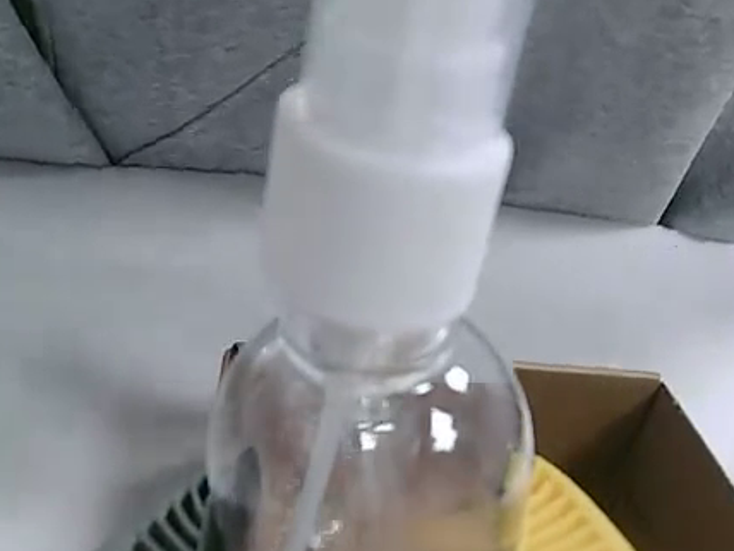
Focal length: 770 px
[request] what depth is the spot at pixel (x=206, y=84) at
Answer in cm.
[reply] 34.1 cm.
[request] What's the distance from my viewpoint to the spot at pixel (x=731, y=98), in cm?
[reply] 34.7 cm.
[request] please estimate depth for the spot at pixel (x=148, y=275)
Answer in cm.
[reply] 33.8 cm.
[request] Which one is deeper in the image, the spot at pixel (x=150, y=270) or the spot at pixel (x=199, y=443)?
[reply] The spot at pixel (x=150, y=270).
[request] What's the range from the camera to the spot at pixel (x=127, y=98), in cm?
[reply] 34.6 cm.
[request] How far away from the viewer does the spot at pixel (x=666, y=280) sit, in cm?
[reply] 39.5 cm.
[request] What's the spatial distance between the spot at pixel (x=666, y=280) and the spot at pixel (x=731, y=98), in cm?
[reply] 9.3 cm.
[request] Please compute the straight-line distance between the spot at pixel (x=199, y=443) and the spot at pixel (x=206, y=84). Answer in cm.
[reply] 16.0 cm.
